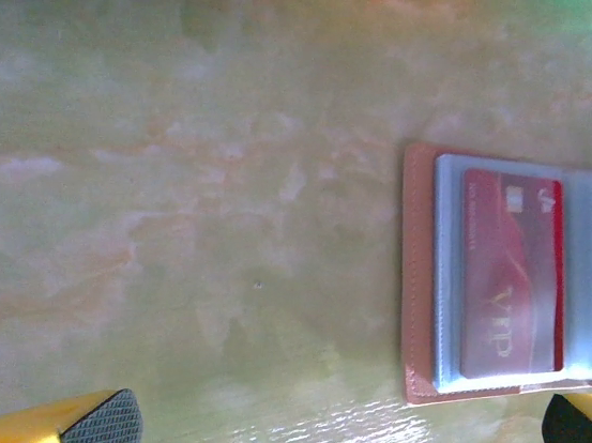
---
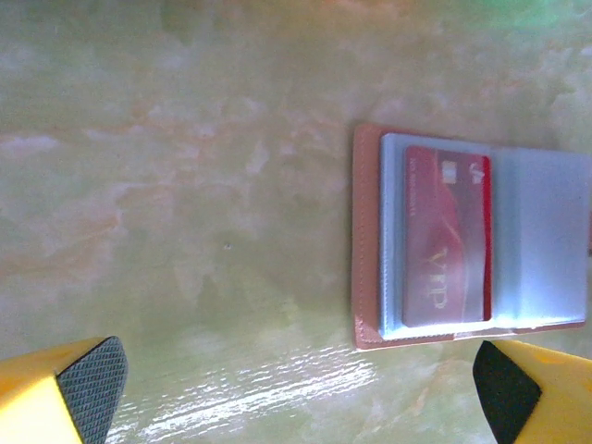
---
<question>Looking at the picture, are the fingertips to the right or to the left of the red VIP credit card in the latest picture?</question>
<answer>Left</answer>
